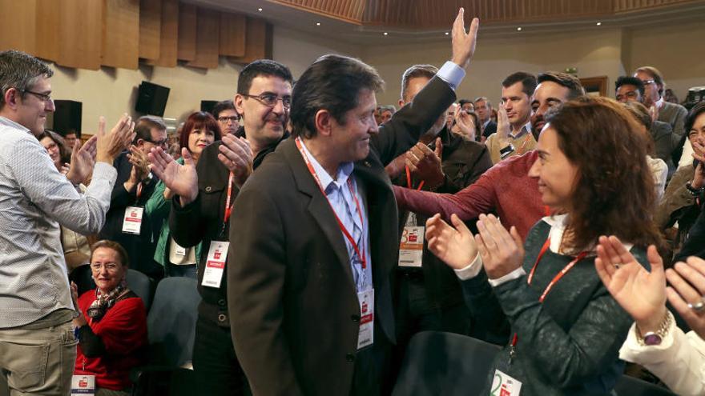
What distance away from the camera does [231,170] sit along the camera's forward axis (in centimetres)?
205

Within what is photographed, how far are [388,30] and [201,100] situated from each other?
308cm

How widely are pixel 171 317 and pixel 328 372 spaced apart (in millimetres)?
1785

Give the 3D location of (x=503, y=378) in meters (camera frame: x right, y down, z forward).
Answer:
(0.34, 0.41, 1.53)

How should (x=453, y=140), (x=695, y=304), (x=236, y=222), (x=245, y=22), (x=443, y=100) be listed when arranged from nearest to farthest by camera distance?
(x=695, y=304) < (x=236, y=222) < (x=443, y=100) < (x=453, y=140) < (x=245, y=22)

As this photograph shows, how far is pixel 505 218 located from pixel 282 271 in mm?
962

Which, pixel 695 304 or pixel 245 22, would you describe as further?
pixel 245 22

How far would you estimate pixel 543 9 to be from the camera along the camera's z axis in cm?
947

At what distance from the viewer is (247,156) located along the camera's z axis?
205cm

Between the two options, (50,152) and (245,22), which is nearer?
(50,152)

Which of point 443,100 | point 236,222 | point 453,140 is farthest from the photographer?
point 453,140

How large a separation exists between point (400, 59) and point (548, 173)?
390 inches

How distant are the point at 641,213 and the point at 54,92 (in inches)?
299

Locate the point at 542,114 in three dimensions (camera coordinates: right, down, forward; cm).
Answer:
(74, -33, 260)

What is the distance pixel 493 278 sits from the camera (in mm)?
1430

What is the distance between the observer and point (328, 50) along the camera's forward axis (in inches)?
432

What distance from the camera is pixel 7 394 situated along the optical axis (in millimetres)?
2697

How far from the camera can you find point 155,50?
8.71 metres

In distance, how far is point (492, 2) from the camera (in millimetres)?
9656

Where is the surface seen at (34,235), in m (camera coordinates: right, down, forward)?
(-1.05, 0.12, 2.21)

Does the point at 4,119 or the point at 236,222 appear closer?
the point at 236,222

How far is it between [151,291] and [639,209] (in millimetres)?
2647

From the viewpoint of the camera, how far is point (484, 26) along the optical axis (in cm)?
998
